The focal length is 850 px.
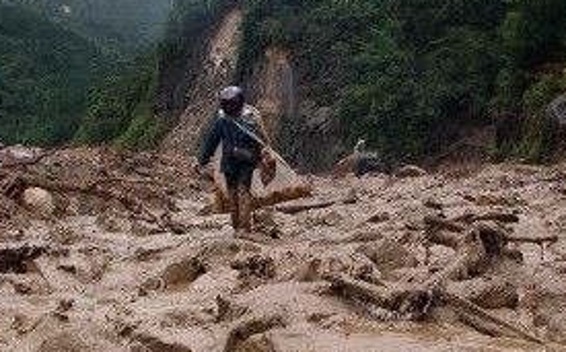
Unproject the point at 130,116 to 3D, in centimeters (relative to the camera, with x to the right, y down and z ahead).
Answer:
(-915, -357, 5072)

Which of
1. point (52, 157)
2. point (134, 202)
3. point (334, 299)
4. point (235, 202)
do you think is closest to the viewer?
point (334, 299)

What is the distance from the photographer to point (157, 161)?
20.4 m

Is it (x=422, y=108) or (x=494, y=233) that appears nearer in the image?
(x=494, y=233)

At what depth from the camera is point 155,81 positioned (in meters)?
50.2

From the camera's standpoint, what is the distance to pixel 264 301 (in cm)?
458

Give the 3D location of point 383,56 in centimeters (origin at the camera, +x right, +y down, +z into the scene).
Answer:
(364, -433, 3139)

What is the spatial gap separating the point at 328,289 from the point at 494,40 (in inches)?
1057

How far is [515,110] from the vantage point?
2529cm

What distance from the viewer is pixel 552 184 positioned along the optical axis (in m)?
12.0

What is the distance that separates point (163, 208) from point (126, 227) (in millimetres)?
2688

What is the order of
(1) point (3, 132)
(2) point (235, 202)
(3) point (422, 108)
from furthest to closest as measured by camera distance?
(1) point (3, 132), (3) point (422, 108), (2) point (235, 202)

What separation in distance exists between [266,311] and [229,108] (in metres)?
4.09

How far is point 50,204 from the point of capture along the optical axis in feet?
37.5

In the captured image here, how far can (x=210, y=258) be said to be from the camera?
21.6ft

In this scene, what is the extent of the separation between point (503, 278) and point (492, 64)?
24668 mm

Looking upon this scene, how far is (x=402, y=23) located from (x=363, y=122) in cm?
464

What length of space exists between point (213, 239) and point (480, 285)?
3.24m

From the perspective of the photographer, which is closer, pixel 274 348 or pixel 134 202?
pixel 274 348

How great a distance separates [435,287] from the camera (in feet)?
15.1

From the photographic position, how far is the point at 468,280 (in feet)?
16.4

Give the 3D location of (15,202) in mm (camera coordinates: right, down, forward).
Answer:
(-3636, 364, 11367)

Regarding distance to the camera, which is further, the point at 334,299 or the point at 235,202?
the point at 235,202
